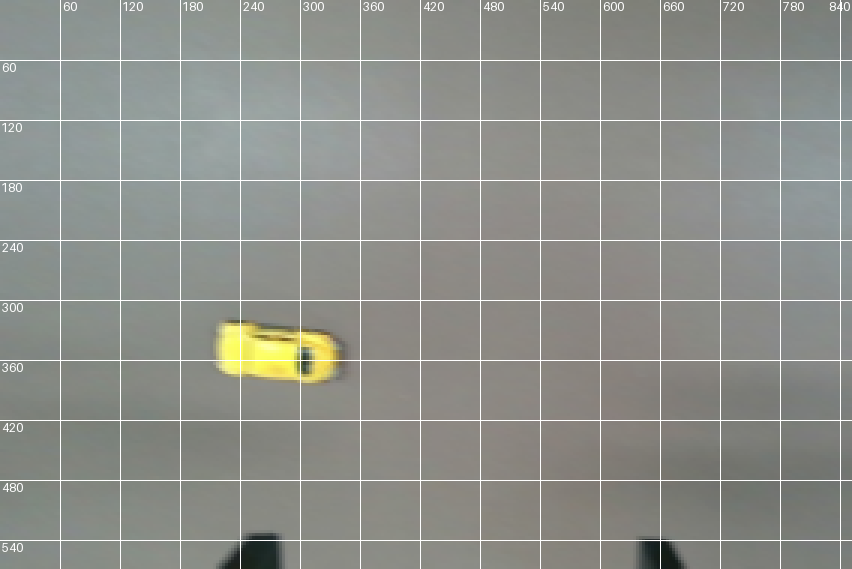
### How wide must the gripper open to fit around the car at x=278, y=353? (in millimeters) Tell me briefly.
Measured across, the car at x=278, y=353 comes to 44 mm.

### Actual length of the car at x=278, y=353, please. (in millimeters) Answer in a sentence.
In real life, the car at x=278, y=353 is about 107 mm long.

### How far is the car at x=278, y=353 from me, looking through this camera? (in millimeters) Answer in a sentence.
The picture puts the car at x=278, y=353 at a depth of 526 mm.

